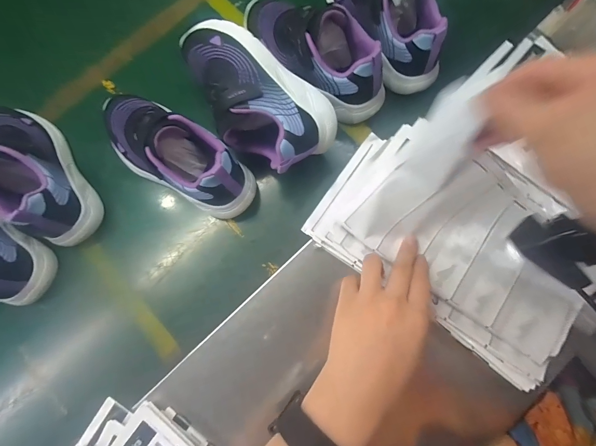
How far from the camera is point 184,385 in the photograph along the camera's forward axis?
1.032 ft

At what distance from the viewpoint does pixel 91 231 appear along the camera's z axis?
1.206ft

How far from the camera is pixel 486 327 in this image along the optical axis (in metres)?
0.295

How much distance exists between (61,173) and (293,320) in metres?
0.320

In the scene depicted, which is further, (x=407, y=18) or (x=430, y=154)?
(x=407, y=18)

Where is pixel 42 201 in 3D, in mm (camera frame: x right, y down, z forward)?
(-266, -22, 315)

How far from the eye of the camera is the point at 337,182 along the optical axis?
35.3cm

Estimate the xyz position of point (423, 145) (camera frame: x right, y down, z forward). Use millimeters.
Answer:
(112, -69, 268)

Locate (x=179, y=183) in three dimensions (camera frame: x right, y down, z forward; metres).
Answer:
(-0.125, -0.041, 0.319)

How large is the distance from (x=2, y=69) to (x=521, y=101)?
0.672 metres

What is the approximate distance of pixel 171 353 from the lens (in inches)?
13.69

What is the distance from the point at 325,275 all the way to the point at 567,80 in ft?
0.823

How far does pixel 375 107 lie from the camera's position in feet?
1.239

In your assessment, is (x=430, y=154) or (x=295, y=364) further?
(x=295, y=364)

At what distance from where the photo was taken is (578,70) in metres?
0.174

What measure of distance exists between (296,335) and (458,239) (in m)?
0.199

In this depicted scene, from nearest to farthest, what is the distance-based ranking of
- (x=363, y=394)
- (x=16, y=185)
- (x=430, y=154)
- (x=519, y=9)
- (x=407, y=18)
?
(x=363, y=394)
(x=430, y=154)
(x=16, y=185)
(x=407, y=18)
(x=519, y=9)

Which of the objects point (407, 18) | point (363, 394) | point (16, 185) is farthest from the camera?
point (407, 18)

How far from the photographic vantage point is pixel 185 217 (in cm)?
47.5

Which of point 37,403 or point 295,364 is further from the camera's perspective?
point 37,403

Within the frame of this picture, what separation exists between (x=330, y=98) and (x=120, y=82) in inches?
11.92

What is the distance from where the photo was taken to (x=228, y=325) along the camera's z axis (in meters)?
0.324

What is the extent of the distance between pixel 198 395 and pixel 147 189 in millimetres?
283
